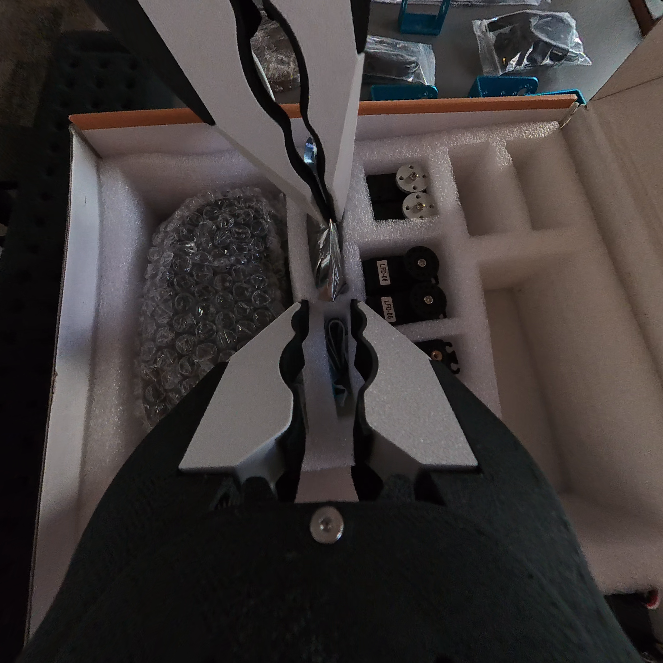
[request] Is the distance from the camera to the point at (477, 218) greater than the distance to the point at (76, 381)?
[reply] yep
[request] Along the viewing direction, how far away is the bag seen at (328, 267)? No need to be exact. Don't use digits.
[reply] fourteen centimetres
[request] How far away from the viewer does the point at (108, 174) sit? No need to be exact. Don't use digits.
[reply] fifteen centimetres
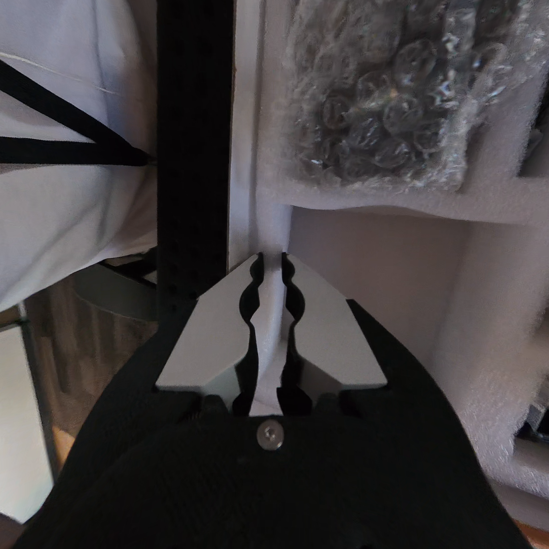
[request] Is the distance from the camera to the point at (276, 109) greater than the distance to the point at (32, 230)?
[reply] nope
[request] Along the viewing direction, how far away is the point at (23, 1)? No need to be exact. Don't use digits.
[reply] fifteen centimetres
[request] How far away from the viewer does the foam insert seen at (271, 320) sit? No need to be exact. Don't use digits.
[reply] sixteen centimetres
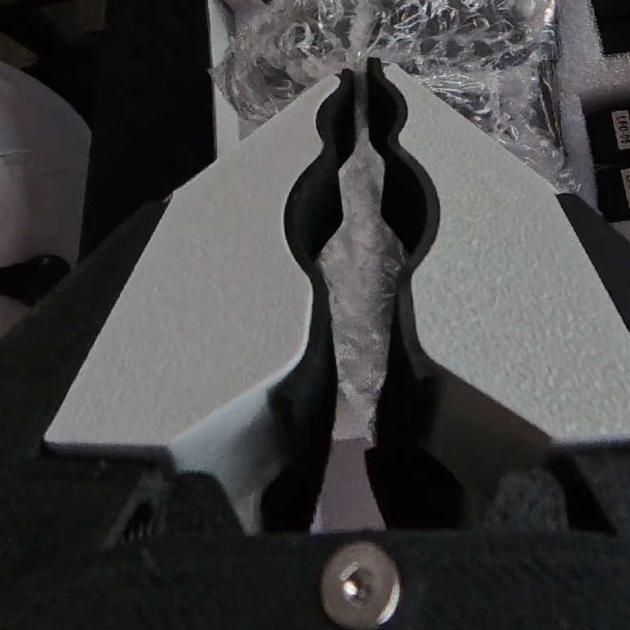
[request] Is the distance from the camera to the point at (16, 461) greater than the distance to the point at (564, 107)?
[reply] nope
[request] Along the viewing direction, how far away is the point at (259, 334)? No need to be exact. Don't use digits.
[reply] eight centimetres
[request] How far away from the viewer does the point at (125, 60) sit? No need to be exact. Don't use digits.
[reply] thirty-four centimetres
